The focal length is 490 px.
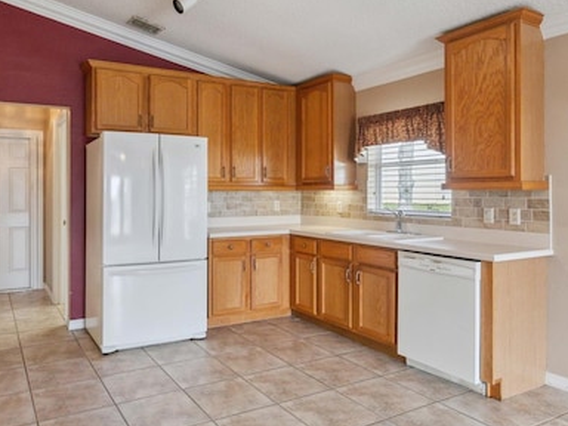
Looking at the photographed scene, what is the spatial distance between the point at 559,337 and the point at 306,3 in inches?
107

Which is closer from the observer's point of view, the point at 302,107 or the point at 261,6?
the point at 261,6

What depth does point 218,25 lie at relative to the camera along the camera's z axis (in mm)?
3962

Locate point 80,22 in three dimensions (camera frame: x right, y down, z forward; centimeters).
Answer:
(-175, -163, 408)

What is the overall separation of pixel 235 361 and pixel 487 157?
2159 millimetres

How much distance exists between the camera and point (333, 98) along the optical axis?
15.3 feet

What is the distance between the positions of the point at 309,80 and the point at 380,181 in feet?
4.05

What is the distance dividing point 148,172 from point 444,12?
7.56 ft

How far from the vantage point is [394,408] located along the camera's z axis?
9.34 ft

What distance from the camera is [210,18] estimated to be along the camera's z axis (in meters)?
3.84

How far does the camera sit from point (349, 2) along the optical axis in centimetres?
340

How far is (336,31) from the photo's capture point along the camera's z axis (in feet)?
12.7

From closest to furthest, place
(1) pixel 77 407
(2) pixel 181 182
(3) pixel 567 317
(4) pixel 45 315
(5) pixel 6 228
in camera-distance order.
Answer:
1. (1) pixel 77 407
2. (3) pixel 567 317
3. (2) pixel 181 182
4. (4) pixel 45 315
5. (5) pixel 6 228

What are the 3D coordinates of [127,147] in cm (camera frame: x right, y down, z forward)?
(-119, -50, 362)

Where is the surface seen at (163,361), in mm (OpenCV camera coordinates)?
(-885, 1088, 3443)

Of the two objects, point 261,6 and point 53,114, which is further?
point 53,114

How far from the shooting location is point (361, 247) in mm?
3900

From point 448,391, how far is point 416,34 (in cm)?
247

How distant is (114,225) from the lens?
3.58 meters

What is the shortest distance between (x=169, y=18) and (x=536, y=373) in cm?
367

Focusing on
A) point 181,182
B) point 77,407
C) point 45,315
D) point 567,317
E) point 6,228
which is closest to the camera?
point 77,407

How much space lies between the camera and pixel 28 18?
3864mm
